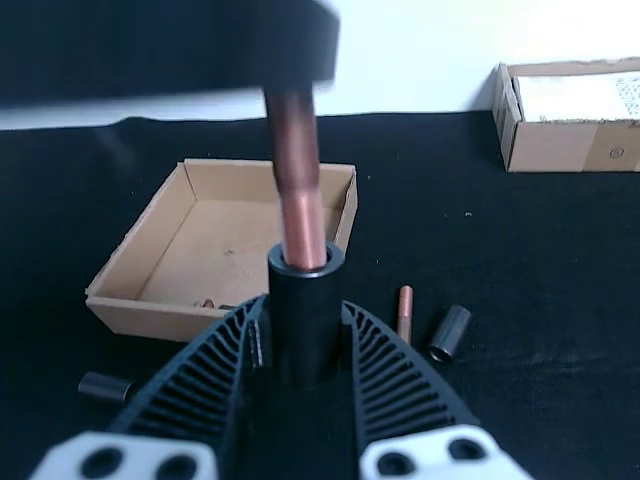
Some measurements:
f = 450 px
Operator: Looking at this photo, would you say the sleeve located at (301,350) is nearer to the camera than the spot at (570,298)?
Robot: yep
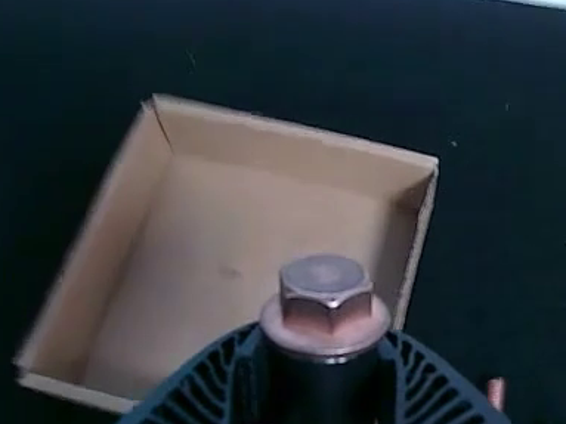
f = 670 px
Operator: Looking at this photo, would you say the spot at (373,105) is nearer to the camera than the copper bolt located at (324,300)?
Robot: nope
